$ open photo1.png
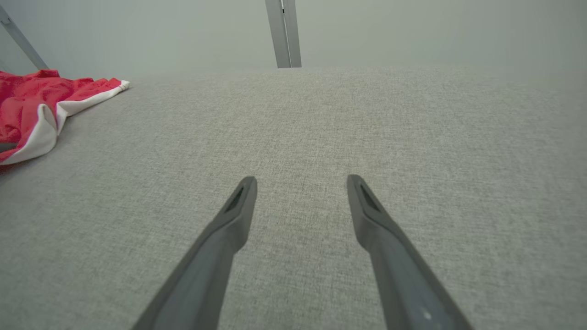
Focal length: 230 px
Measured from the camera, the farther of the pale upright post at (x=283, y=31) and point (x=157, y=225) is the pale upright post at (x=283, y=31).
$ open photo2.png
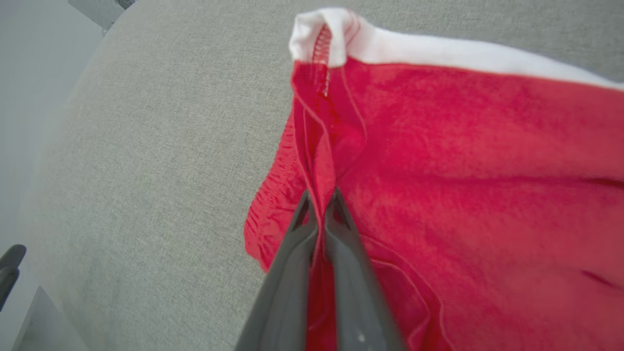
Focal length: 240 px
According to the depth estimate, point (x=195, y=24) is 27.8 cm from the camera.
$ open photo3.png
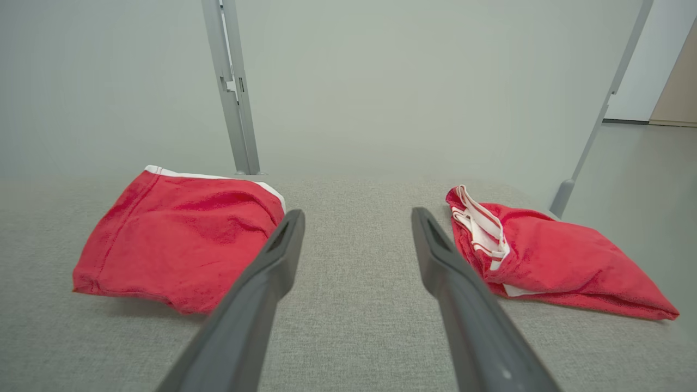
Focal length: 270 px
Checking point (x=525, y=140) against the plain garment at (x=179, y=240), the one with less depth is the plain garment at (x=179, y=240).
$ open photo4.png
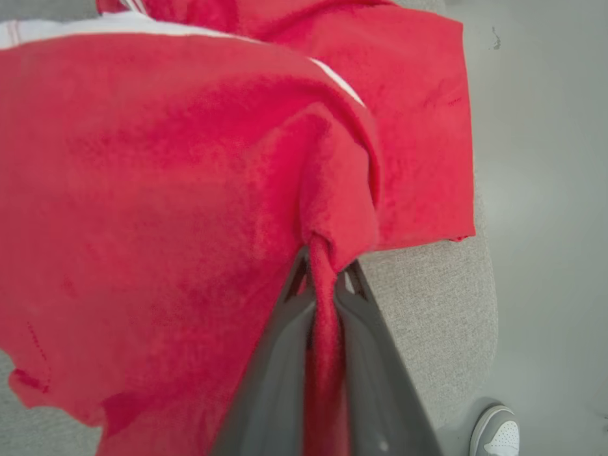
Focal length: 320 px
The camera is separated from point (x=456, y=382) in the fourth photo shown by 21.4 cm.
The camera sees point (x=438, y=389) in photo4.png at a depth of 20.8 cm.
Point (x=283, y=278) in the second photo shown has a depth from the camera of 6.4 cm.
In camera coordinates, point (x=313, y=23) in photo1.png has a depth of 54.7 cm.
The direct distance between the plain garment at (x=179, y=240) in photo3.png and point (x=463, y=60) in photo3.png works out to 70.9 cm.
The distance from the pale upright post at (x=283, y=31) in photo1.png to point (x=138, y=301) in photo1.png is 62.5 cm.
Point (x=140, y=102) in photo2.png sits 26.7 cm from the camera.
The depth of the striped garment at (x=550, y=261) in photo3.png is 26.3 cm.
